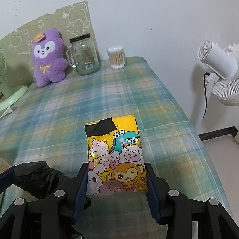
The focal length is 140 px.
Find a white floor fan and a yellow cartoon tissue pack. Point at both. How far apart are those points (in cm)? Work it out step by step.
White floor fan: at (228, 75), depth ≈ 37.4 cm
Yellow cartoon tissue pack: at (116, 157), depth ≈ 11.1 cm
Difference in the image plane ≈ 49.4 cm
Depth difference = 37.4 − 11.1 = 26.3 cm
Distance = √(difference in the image plane² + depth difference²) = √(49.4² + 26.3²) = 56.0 cm
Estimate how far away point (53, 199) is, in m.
0.07
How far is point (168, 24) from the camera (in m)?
0.41
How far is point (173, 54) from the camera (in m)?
0.51
